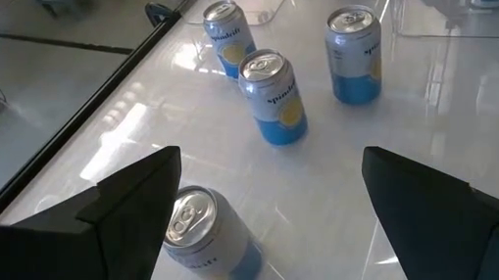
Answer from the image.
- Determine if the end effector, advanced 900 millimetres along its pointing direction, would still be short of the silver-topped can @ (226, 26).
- No
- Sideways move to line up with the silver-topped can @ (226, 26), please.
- My estimate is 4.2 centimetres to the left.
